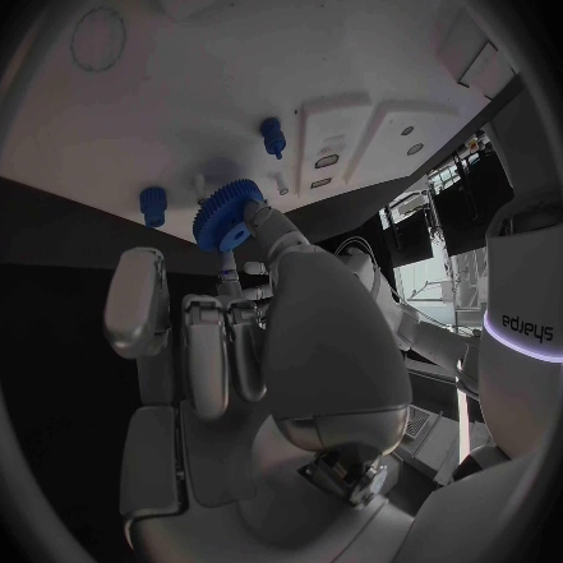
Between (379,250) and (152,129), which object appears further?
(379,250)

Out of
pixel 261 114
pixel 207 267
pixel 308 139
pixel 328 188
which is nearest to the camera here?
pixel 261 114

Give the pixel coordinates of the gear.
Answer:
(226, 215)

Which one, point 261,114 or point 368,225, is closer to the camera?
point 261,114

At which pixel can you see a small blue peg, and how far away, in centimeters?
(152,204), 9.9 centimeters

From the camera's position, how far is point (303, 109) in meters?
0.088

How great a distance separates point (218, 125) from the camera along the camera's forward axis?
0.267ft

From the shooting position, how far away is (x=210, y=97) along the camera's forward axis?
6.3 centimetres

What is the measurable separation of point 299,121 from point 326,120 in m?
0.018

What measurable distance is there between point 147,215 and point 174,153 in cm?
4.4

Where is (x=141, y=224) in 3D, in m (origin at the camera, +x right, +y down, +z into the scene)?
(-0.139, -0.046, 0.130)

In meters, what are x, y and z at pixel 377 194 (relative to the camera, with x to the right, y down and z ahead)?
(0.205, -0.145, 0.317)

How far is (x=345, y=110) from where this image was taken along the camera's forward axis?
0.088 m

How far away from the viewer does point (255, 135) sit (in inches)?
3.97

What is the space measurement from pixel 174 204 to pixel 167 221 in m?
0.028

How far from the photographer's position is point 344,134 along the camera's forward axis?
0.112 meters

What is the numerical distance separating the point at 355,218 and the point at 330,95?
1.464 ft

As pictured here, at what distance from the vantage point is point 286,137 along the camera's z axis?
11.0 cm

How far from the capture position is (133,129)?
0.175 ft
